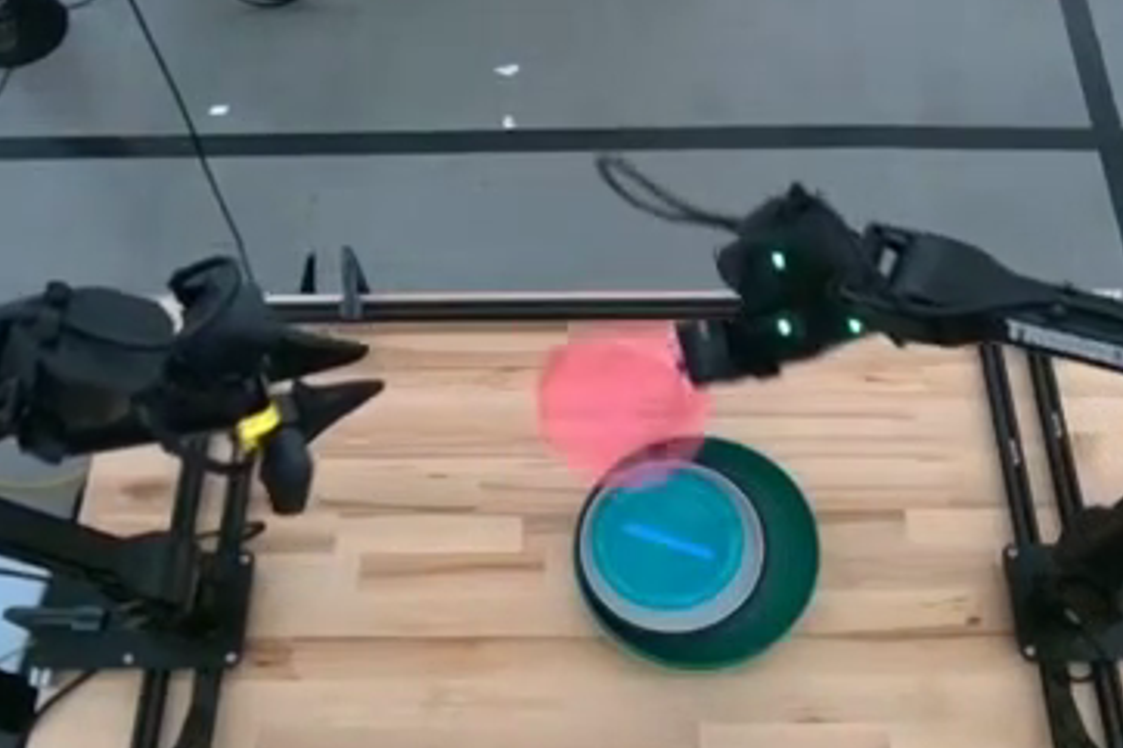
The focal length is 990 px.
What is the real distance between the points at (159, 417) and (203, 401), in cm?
2.7
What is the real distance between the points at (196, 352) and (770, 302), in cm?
45.1
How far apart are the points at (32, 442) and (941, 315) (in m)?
0.608
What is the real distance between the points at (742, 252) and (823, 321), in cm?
8.7
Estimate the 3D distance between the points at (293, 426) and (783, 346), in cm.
40.4
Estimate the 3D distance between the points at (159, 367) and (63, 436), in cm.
6.7
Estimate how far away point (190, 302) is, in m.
0.608
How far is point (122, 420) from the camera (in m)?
0.591
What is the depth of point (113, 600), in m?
0.898
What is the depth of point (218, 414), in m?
0.623
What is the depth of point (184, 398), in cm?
60.8
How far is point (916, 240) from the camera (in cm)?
73.3
